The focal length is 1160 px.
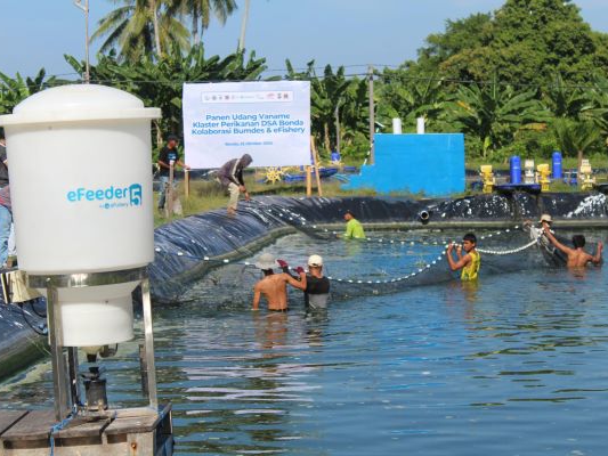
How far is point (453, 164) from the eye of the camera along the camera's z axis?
35.0 metres

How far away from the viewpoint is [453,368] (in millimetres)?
12848

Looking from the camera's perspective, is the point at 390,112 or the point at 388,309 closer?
the point at 388,309

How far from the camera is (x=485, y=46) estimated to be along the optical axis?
69582mm

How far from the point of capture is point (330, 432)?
33.0ft

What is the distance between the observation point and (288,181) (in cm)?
4003

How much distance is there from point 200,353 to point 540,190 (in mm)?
21173

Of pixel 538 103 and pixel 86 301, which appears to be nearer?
pixel 86 301

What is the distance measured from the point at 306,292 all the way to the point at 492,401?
655 centimetres

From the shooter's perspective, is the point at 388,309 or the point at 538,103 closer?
the point at 388,309

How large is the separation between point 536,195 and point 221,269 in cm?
1567

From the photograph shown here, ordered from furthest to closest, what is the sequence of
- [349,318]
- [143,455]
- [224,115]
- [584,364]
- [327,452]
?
[224,115], [349,318], [584,364], [327,452], [143,455]

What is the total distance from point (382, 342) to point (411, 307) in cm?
328

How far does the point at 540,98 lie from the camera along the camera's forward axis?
56.2 meters

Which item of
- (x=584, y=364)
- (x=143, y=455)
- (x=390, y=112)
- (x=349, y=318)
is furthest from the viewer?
(x=390, y=112)

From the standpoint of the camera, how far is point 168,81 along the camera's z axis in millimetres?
46024

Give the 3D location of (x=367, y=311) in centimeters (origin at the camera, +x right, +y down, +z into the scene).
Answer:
(96, 126, 1749)

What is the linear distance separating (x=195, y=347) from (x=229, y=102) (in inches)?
737

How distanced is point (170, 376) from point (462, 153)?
77.2 feet

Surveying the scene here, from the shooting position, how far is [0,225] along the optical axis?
15782mm

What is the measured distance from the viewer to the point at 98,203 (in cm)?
726

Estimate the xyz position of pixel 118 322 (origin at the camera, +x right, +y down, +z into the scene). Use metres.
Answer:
(-1.21, 0.61, 7.52)

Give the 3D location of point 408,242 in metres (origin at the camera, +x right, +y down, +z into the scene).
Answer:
(2.59, 0.35, 28.61)
